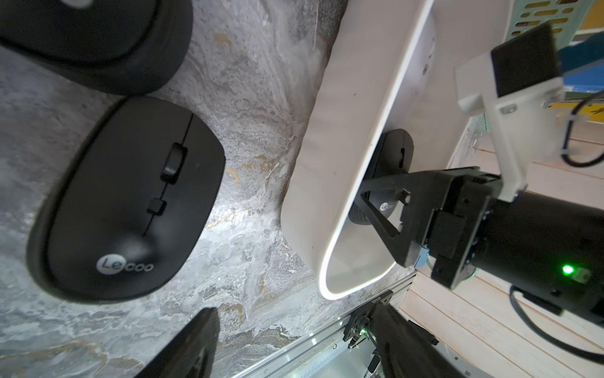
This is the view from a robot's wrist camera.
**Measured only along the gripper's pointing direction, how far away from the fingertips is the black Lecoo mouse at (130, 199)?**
Close to 1.3 cm.

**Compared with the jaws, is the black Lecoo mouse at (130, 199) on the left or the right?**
Should be left.

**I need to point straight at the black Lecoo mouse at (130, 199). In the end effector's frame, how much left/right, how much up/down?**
Move 6.7 cm to the left and 4.7 cm up.

